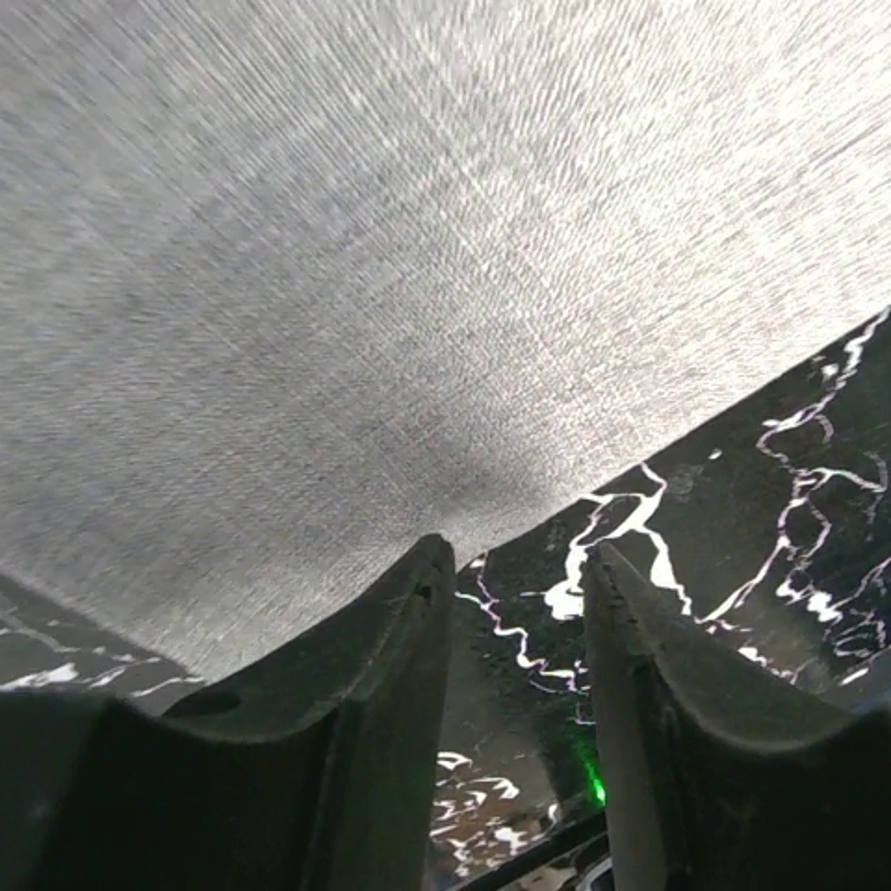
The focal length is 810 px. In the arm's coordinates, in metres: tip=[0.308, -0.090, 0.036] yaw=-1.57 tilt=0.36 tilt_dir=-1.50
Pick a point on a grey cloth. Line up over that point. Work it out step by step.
Grey cloth: pixel (255, 283)
Going straight down, the gripper lands at: (480, 470)
Error right in the image ≈ -0.032 m
Error up in the image ≈ 0.053 m
Image right, in the arm's axes = (cos(yaw), sin(yaw)) = (cos(-1.57), sin(-1.57)) = (0.001, -1.000)
Image up, in the arm's axes = (-sin(yaw), cos(yaw)) = (1.000, 0.001)
Move = error right × image right + error up × image up = -0.032 × (0.001, -1.000) + 0.053 × (1.000, 0.001) = (0.053, 0.032) m
New position = tip + move = (0.308, -0.090) + (0.053, 0.032) = (0.361, -0.058) m
Length of the move = √(0.053² + 0.032²) = 0.062 m
Lined up already (within 0.02 m)? 0.062 ≥ 0.02, so no
